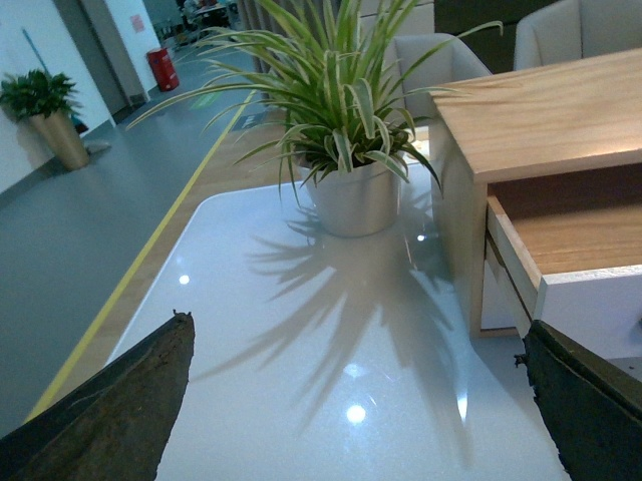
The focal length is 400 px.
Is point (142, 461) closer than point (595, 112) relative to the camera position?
Yes

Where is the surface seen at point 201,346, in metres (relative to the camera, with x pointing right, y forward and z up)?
(-0.158, 0.528, -0.132)

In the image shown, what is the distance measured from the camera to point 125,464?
0.073m

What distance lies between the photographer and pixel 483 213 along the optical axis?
0.340m

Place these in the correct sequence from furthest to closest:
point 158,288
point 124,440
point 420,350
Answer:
point 158,288
point 420,350
point 124,440

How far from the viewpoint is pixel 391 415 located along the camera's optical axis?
1.303 ft

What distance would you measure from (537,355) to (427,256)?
1.638 ft

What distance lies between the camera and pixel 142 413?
0.251 ft

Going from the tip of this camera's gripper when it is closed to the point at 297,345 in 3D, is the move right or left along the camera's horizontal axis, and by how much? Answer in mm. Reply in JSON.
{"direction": "left", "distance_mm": 38}

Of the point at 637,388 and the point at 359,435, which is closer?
the point at 637,388

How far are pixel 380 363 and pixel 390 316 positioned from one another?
0.237 ft

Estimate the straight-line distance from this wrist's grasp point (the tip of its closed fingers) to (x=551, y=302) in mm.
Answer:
186

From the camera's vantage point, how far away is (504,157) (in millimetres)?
329

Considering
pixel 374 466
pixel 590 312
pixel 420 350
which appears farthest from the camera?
pixel 420 350

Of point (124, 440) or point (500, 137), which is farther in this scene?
point (500, 137)

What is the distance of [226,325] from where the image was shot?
55.0 cm

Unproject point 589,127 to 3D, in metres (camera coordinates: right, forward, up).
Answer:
(0.233, 0.345, 0.103)

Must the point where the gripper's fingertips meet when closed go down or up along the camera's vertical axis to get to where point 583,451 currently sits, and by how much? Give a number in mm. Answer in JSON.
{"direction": "down", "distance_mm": 20}

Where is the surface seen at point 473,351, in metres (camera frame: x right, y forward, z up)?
(0.167, 0.434, -0.114)

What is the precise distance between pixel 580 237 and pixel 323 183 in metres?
0.331

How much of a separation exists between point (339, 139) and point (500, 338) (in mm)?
283

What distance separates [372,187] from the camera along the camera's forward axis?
0.577 meters

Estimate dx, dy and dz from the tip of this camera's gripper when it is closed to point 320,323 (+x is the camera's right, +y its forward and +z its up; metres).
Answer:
(-0.009, 0.417, -0.078)

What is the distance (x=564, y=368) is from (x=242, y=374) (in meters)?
0.436

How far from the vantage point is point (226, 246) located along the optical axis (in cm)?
71.4

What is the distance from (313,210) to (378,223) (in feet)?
0.515

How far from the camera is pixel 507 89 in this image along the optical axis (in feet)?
1.508
